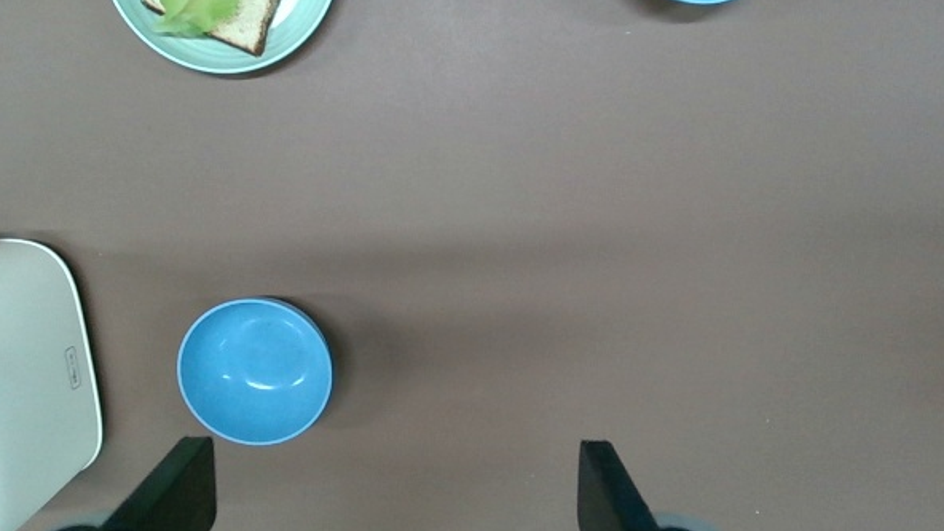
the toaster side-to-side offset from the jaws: Left by 32.0 centimetres.
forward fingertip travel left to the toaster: 30.0 centimetres.
